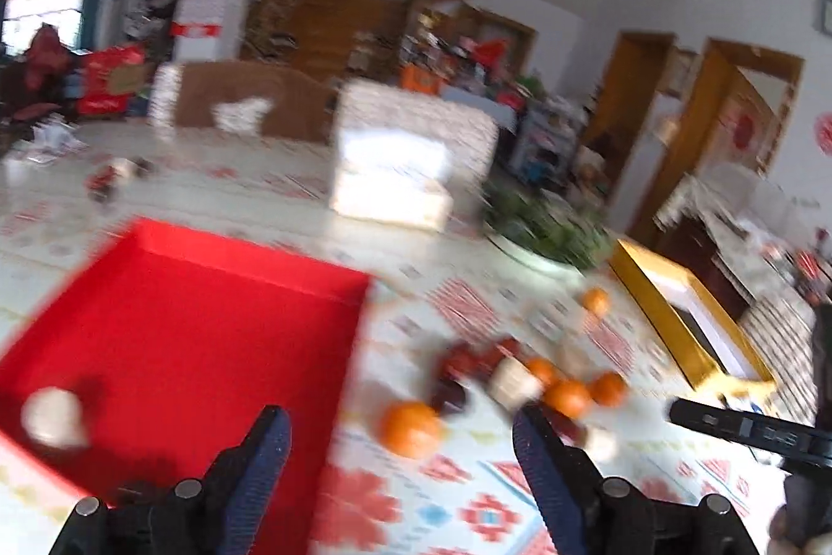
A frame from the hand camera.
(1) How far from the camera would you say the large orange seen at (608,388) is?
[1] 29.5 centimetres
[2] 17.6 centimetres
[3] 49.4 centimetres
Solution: 1
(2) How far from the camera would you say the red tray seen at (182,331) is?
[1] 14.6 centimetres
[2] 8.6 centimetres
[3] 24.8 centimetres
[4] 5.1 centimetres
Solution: 3
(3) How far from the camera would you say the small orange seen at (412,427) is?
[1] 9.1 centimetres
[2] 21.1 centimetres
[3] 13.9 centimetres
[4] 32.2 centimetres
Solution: 2
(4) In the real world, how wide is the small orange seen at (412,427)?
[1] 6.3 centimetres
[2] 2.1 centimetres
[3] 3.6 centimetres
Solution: 3
